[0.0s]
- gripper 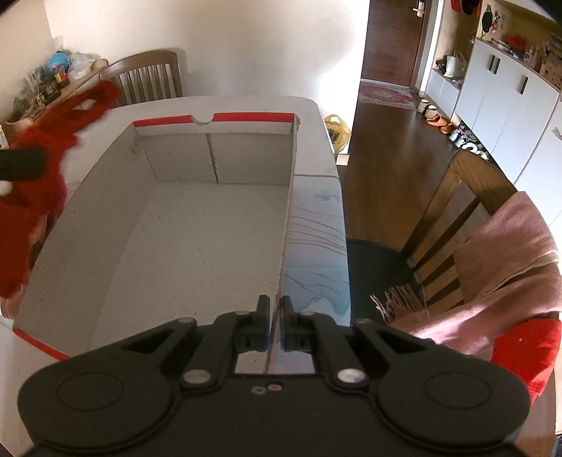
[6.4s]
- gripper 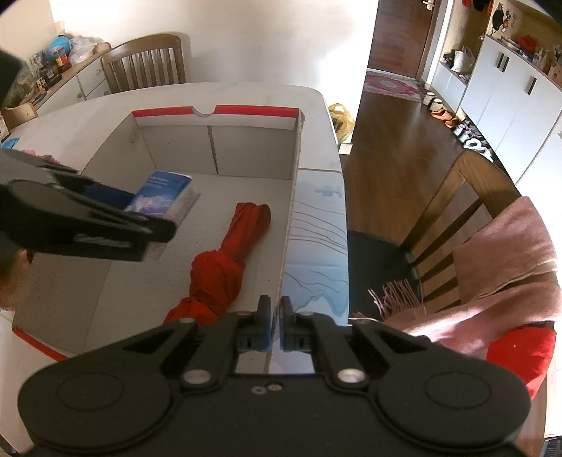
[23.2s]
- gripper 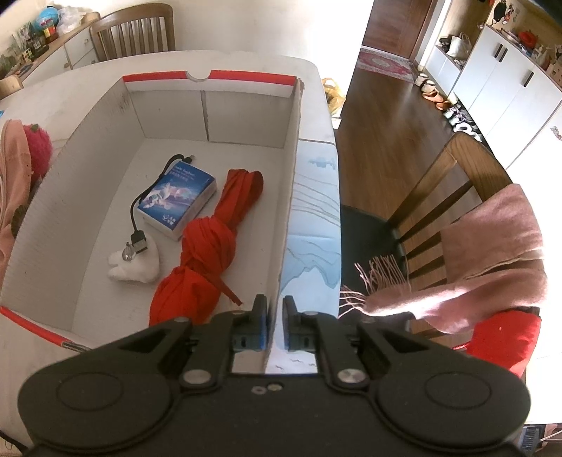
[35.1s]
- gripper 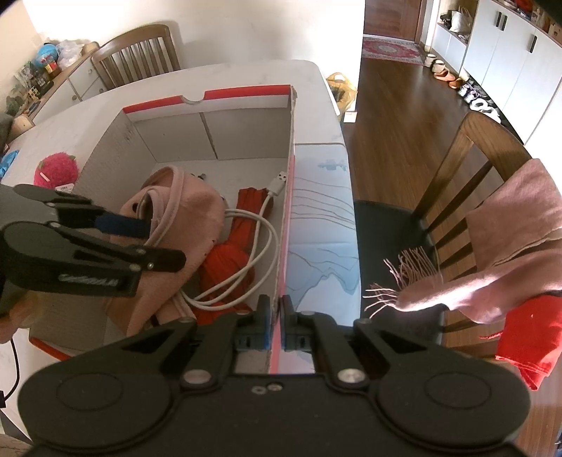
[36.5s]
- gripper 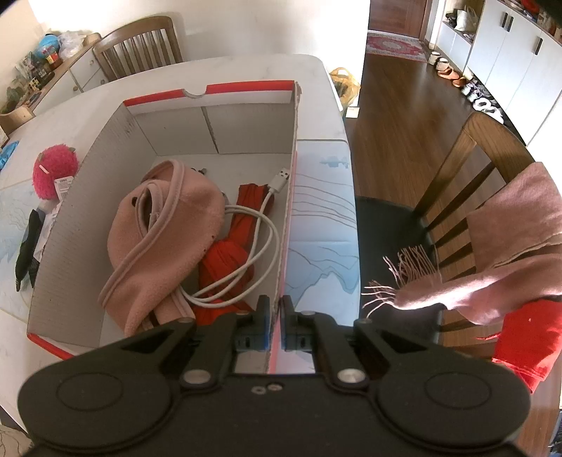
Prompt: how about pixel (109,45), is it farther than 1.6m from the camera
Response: no

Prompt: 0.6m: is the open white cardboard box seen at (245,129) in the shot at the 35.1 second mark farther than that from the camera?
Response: no

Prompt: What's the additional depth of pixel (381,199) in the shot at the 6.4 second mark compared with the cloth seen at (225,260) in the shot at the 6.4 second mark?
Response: 1.064m

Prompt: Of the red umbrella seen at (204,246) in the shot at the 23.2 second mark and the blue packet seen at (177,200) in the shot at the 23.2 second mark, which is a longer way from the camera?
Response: the blue packet

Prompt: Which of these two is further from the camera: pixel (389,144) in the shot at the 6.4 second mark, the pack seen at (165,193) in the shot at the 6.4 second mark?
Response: pixel (389,144) in the shot at the 6.4 second mark

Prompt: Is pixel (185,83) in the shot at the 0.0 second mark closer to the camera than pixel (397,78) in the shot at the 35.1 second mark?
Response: yes

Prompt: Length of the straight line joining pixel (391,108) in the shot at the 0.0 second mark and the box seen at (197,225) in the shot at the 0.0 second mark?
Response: 2.428m

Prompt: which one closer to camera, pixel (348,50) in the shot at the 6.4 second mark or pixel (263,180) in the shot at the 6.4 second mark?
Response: pixel (263,180) in the shot at the 6.4 second mark

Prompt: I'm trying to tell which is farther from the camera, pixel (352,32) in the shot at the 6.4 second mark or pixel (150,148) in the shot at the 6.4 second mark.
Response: pixel (352,32) in the shot at the 6.4 second mark

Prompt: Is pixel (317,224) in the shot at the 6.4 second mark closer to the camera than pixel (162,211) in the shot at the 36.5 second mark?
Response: no

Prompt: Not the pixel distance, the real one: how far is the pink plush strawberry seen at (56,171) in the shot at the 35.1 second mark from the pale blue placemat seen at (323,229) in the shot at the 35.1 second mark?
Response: 0.416m

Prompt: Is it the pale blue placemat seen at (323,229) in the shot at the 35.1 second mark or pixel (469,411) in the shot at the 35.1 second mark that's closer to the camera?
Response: pixel (469,411) in the shot at the 35.1 second mark

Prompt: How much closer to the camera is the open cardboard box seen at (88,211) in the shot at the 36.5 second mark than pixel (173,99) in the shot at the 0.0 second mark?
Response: 0.317m

